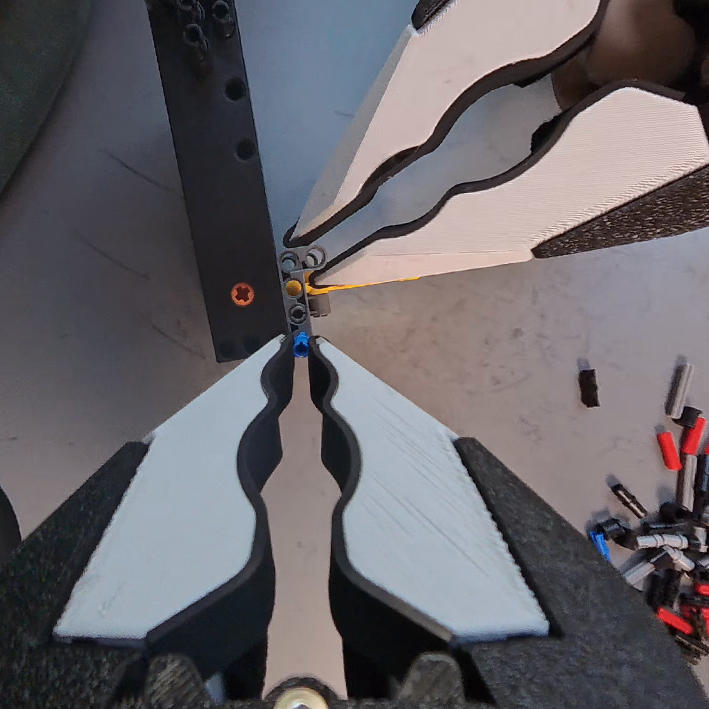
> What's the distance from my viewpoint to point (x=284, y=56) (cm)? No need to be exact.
That's 22 cm.
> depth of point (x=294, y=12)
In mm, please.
Roughly 226 mm.
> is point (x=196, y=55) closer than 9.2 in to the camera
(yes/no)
yes
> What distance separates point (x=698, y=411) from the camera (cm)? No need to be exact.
I'd estimate 22 cm.
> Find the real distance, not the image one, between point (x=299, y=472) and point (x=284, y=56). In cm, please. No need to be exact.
About 18 cm.
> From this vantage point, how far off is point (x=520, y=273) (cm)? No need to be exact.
The camera is 23 cm from point (x=520, y=273).
